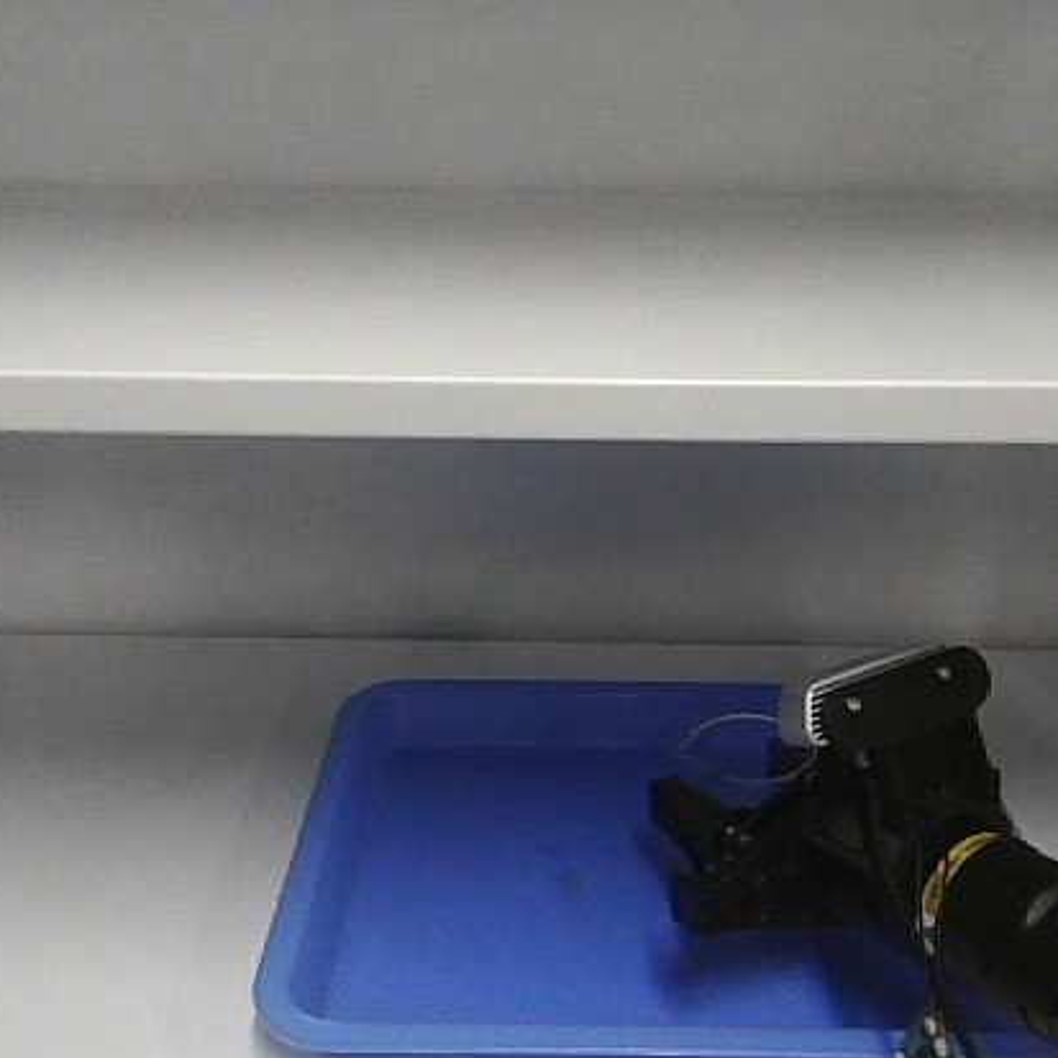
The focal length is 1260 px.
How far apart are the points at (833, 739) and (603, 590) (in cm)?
37.5
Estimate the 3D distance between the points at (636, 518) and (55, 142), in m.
0.396
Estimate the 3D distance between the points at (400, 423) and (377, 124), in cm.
37.9
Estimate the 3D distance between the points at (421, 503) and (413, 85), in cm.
24.1
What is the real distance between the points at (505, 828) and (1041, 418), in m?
0.349
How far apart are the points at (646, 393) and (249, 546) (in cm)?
47.9
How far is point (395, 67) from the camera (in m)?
0.677
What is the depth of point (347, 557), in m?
0.800
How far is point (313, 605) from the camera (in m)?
0.816
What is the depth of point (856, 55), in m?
0.674
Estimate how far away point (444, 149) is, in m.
0.695
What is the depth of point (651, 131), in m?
0.689
